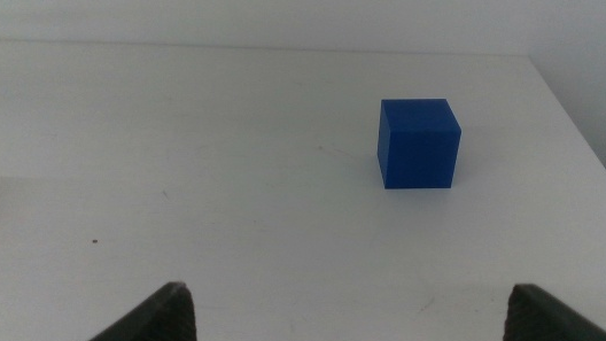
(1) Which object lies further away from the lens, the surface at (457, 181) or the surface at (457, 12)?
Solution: surface at (457, 12)
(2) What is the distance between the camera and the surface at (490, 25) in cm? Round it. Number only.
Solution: 59
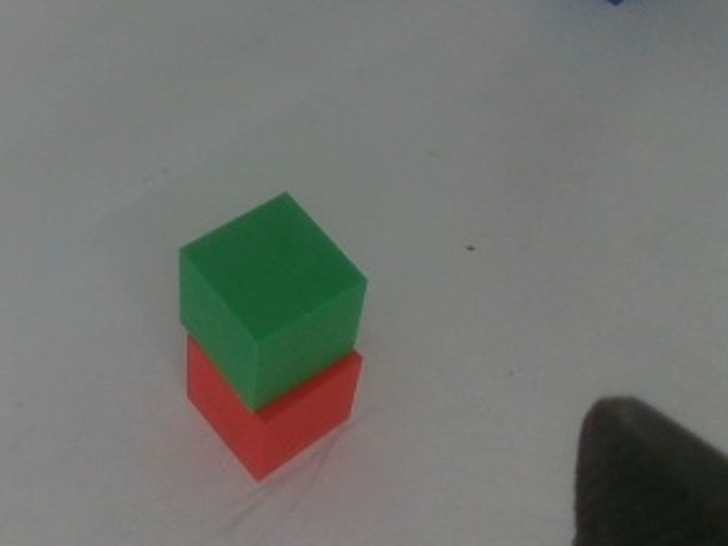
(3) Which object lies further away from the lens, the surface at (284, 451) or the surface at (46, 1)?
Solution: surface at (46, 1)
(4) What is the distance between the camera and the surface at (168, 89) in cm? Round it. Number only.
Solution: 61
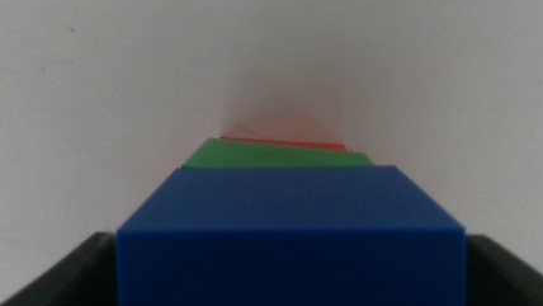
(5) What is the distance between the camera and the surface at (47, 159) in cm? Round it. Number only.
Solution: 23
